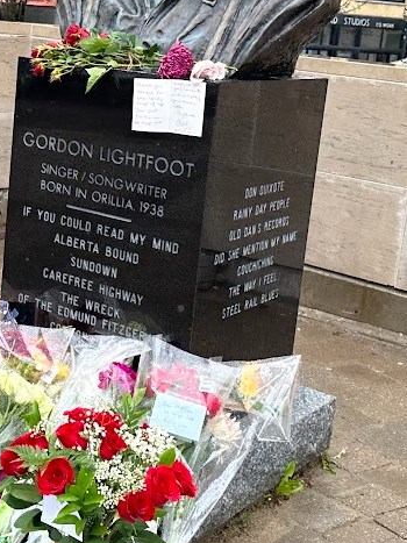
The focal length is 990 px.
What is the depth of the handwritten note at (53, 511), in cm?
278.3
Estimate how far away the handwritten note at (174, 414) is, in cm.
320.9
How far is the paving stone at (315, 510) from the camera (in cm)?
387.1
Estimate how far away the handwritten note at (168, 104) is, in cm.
352.1
